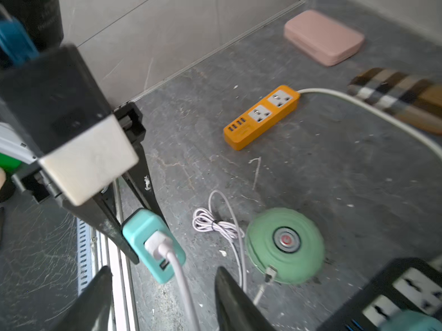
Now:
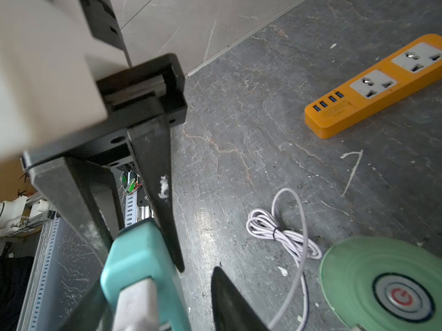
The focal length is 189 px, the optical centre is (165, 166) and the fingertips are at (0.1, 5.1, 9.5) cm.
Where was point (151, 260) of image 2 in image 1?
[155, 221]
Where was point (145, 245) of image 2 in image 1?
[149, 216]
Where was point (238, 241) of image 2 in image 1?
[188, 237]
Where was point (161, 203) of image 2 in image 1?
[147, 193]
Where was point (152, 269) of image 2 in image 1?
[157, 226]
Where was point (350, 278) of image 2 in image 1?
[261, 237]
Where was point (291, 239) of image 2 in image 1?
[224, 227]
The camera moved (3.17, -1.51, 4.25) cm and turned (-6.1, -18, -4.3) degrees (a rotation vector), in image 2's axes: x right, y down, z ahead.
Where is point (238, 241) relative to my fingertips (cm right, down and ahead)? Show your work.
Same point in image 1: (188, 237)
Lens distortion: small
Corrected for the turn = (188, 237) rotated by (6.1, 18, 4.3) degrees = (246, 224)
Parallax in y = 224 - 241 = -17 px
Pixels from centre = 224 - 166 = 58 px
Depth = (focal length * move down - pixels from centre * move ahead) / parallax = (189 * (-1.51) - 58 * 4.25) / (-17) = (-285.39 - 246.5) / (-17) = -531.89 / (-17) = 31.3 cm
Right of the camera ≈ 12.1 cm
Down from the camera ≈ 11.5 cm
From the fingertips = (right, down, depth) - fingertips = (12.1, 11.5, 31.3) - (0.1, 5.1, 9.5) = (12.0, 6.4, 21.8) cm
Between the fingers? no
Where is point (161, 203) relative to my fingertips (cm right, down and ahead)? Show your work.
Same point in image 1: (147, 193)
Lens distortion: small
Corrected for the turn = (147, 193) rotated by (6.1, 18, 4.3) degrees = (206, 174)
Parallax in x = 206 - 161 = 45 px
Pixels from centre = 206 - 165 = 41 px
Depth = (focal length * move right - pixels from centre * move ahead) / parallax = (189 * 3.17 - 41 * 4.25) / 45 = (599.13 - 174.25) / 45 = 424.88 / 45 = 9.4 cm
Right of the camera = (x - centre x) * depth / focal length = (161 - 165) * 9.4 / 189 = -0.2 cm
Down from the camera = (y - centre y) * depth / focal length = (203 - 166) * 9.4 / 189 = 1.8 cm
From the fingertips = (right, down, depth) - fingertips = (-0.2, 1.8, 9.4) - (0.1, 5.1, 9.5) = (-0.3, -3.3, -0.1) cm
Between the fingers? no
